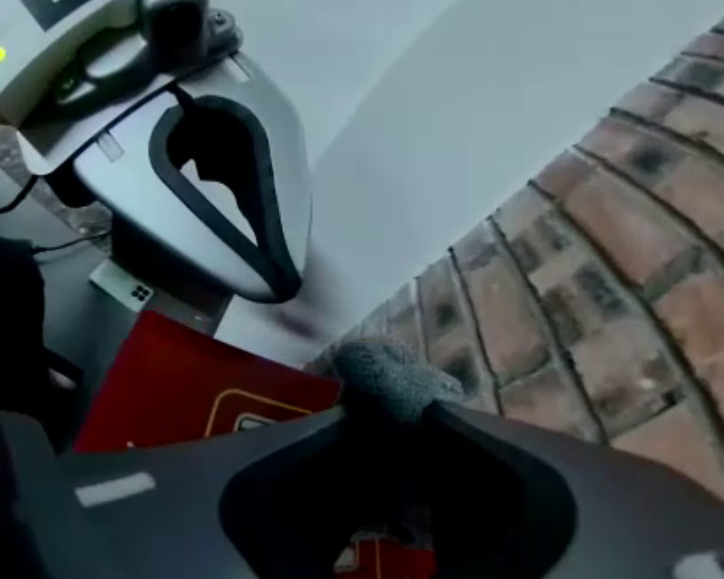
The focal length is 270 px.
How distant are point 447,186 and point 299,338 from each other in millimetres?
368

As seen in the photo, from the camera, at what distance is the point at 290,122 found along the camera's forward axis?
0.366 feet

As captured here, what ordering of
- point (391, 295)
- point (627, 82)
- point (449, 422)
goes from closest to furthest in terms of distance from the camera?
point (449, 422) → point (627, 82) → point (391, 295)

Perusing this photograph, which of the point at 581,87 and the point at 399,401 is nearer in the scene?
the point at 399,401

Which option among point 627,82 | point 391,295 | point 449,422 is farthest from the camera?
point 391,295

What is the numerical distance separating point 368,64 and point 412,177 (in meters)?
0.146

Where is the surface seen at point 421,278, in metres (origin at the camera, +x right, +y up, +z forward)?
(0.075, 0.015, 0.336)

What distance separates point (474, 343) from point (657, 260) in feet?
0.504

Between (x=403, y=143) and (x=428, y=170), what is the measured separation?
41mm

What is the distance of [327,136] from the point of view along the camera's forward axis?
0.312m

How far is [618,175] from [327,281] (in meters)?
0.372

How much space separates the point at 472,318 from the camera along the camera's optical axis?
0.229 m

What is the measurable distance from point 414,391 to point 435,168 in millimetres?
251

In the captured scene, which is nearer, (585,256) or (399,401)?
(399,401)

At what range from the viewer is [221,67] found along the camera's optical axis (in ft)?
0.304

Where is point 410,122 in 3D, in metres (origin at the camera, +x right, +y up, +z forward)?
(0.048, 0.183, 0.258)

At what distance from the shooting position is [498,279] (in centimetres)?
22.1

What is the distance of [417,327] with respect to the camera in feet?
0.970

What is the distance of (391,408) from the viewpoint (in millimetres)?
98

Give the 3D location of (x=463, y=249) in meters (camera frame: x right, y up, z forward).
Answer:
(0.114, 0.045, 0.285)

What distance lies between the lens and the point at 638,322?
0.106 m

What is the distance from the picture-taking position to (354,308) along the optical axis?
41.5 centimetres

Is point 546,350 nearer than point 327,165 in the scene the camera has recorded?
Yes
